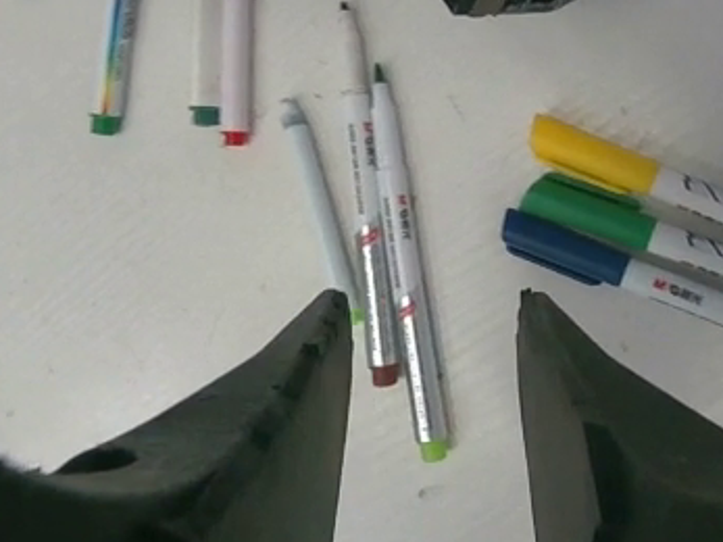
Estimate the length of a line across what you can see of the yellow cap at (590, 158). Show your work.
Real size ≈ 4.0 cm
Endpoints: (532, 134), (653, 185)
Size in pixels = √((653 − 532)² + (185 − 134)²) = 131 px
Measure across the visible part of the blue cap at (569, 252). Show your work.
Real size ≈ 4.0 cm
Endpoints: (503, 226), (622, 274)
Size in pixels = √((622 − 503)² + (274 − 226)²) = 128 px
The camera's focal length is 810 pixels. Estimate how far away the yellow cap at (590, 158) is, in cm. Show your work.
Depth = focal length × real size ÷ size in pixels = 810 × 4.0 ÷ 131 = 24.7 cm
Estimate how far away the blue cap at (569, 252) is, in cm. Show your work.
Depth = focal length × real size ÷ size in pixels = 810 × 4.0 ÷ 128 = 25.3 cm
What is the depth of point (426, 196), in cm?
27.7
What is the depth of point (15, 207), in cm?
32.6
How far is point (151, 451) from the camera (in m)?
0.077
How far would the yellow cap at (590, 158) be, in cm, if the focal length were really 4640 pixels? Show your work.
Depth = focal length × real size ÷ size in pixels = 4640 × 4.0 ÷ 131 = 141.7 cm
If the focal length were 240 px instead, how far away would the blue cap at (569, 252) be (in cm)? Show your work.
Depth = focal length × real size ÷ size in pixels = 240 × 4.0 ÷ 128 = 7.5 cm
